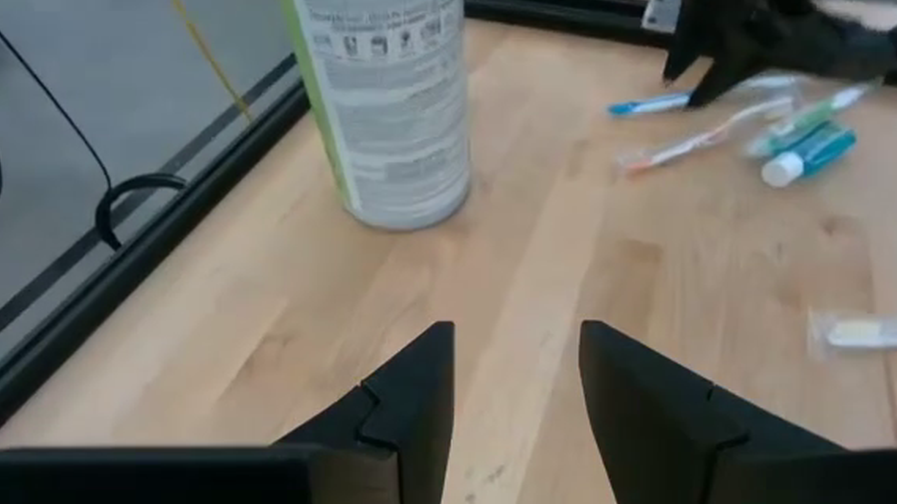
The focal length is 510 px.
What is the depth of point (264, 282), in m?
0.367
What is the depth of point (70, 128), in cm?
187.7
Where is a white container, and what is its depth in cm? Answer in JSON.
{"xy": [374, 13], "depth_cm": 26.2}
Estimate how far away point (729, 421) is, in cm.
6.4
